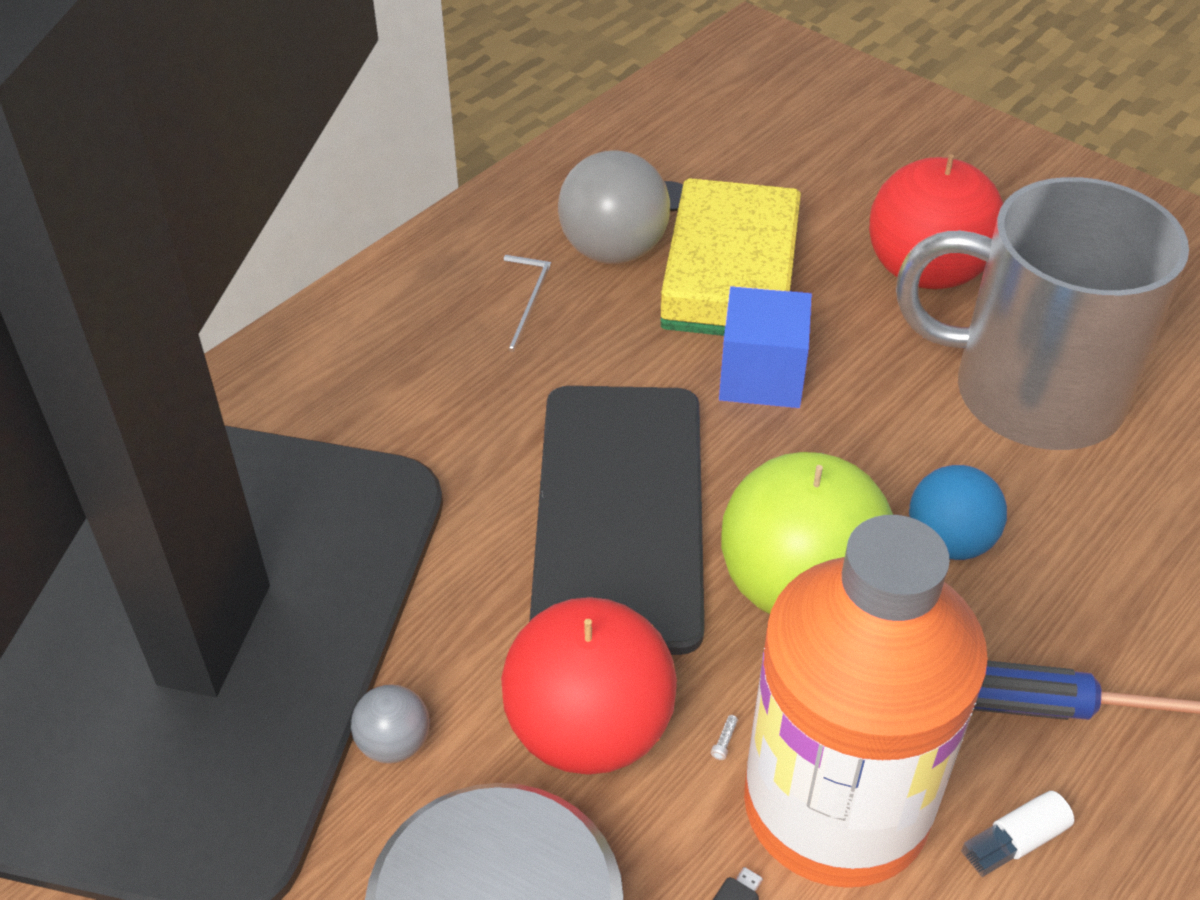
| measured depth of the phone seen at (x=623, y=506) (mm) | 613 |
| the plug seen at (x=1018, y=832) distance from the sponge seen at (x=726, y=250) (mm) | 320 |
| farther-by the sponge seen at (x=726, y=250) vs the spot at (x=221, y=283) (mm) | 151 |
| the spot at (x=1053, y=782)-to-spot at (x=863, y=32) depth gap (mm) | 1907 |
| the spot at (x=213, y=361) camera depth (mm) | 687 |
| distance from the ball seen at (x=390, y=724) to the phone seen at (x=623, y=506) (mm) | 149 |
